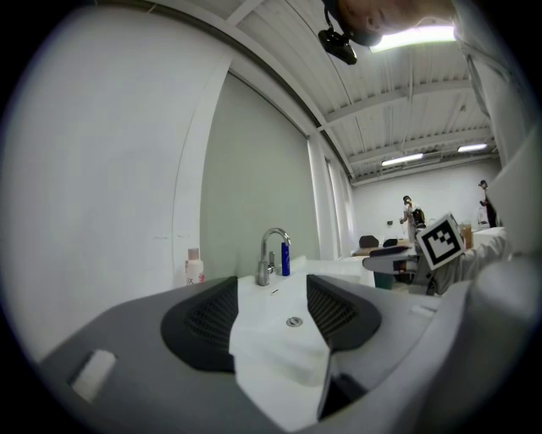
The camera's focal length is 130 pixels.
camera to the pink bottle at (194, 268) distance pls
The camera is separated from the pink bottle at (194, 268) by 29.3 centimeters.

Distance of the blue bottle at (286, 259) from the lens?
The estimated depth of the blue bottle at (286, 259) from the camera is 64.4 centimeters.

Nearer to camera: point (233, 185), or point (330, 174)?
Looking at point (233, 185) and point (330, 174), the camera sits closer to point (233, 185).

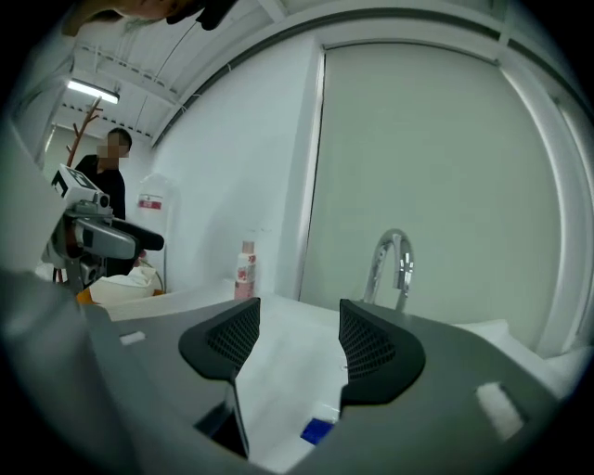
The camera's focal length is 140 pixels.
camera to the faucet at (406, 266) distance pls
The camera is separated from the faucet at (406, 266) by 13.3 centimeters.

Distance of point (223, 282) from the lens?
The estimated depth of point (223, 282) from the camera is 46.2 centimeters.

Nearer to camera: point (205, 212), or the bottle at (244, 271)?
Looking at point (205, 212) and the bottle at (244, 271), the camera sits closer to the bottle at (244, 271).

